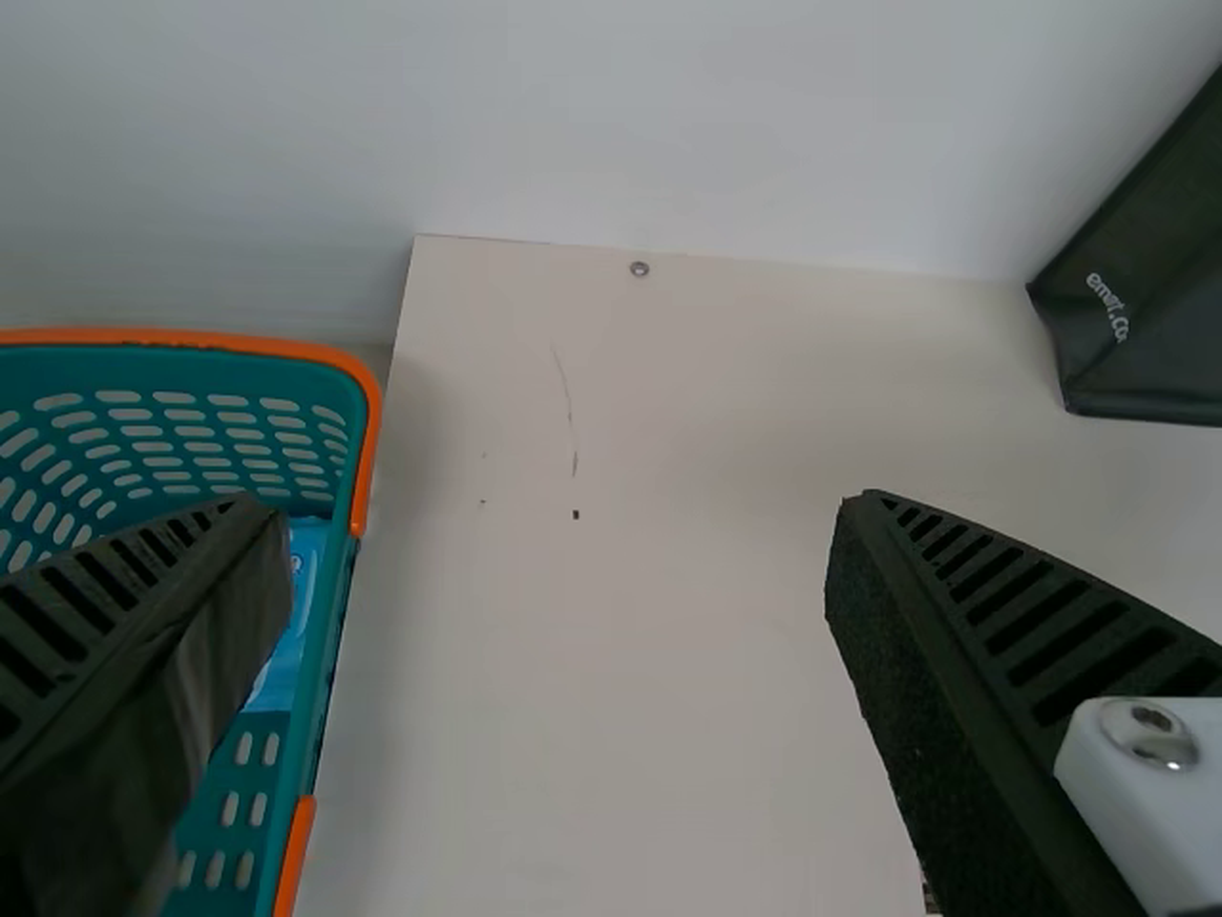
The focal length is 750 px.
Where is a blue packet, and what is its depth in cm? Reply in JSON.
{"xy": [277, 698], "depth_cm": 50.5}
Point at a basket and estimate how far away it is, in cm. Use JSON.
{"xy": [128, 428], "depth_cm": 50.2}
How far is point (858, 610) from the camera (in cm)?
10.3
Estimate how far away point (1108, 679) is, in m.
0.075
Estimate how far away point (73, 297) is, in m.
0.614
